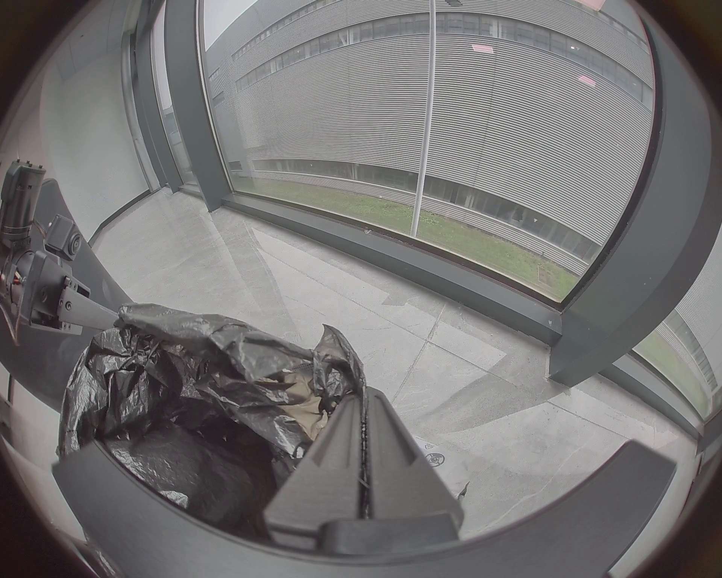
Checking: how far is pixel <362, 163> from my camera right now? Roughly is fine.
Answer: Approximately 423 mm
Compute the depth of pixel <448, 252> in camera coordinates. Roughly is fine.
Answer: Approximately 426 mm
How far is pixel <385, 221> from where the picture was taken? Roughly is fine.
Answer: Approximately 483 mm
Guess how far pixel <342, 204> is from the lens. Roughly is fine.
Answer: Approximately 524 mm
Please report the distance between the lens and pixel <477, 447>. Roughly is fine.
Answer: Approximately 220 mm
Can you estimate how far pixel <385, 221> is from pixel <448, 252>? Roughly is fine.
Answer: Approximately 175 mm
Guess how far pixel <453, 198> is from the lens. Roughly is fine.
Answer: Approximately 354 mm
